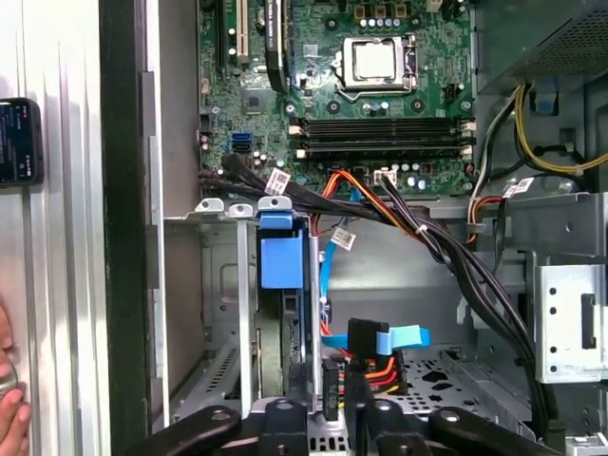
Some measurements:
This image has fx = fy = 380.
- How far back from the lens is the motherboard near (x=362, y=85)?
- around 33.0 centimetres
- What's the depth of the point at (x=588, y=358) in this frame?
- around 19.1 centimetres
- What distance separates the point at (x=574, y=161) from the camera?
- around 34.1 centimetres
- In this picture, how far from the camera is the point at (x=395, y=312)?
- around 35.2 centimetres
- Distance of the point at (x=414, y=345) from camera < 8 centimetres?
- no
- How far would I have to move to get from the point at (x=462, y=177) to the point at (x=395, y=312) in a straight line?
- around 13.7 centimetres
